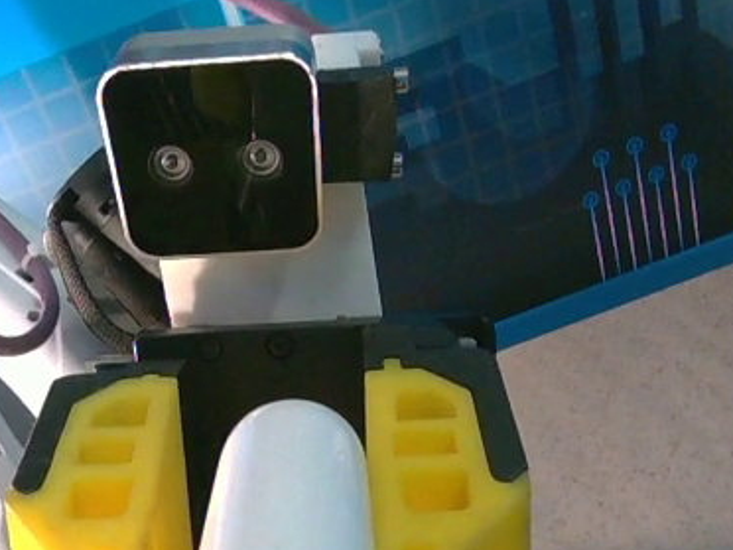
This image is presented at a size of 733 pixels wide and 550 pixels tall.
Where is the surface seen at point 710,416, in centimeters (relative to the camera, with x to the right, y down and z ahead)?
(26.6, 11.2, 62.3)

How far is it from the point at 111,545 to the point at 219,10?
0.67 meters

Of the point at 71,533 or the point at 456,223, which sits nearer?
the point at 71,533

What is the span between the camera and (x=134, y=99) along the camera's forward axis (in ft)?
0.49

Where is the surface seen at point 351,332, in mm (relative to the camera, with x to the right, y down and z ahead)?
(-3, 13, 172)

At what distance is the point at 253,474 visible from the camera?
90mm

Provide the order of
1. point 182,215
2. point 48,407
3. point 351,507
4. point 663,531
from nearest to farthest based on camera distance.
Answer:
point 351,507, point 48,407, point 182,215, point 663,531

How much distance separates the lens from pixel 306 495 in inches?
3.37

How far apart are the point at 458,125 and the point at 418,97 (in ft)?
0.16

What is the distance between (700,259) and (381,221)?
1.171 ft

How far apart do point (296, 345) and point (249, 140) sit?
4.7 cm

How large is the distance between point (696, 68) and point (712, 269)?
0.21 m

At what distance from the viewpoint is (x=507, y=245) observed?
84.8 cm

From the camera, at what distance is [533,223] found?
0.85m

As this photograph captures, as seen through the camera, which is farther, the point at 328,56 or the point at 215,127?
the point at 328,56

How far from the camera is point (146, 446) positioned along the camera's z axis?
12.9 cm

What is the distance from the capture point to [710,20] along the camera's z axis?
2.692 feet

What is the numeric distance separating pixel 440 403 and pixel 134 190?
0.246ft

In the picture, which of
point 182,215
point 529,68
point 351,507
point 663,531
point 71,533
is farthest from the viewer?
point 529,68

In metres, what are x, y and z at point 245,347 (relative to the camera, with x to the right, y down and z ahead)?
(-0.027, 0.016, 0.172)

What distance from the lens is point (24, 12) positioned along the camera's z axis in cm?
66.5

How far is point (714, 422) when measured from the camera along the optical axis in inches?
24.22
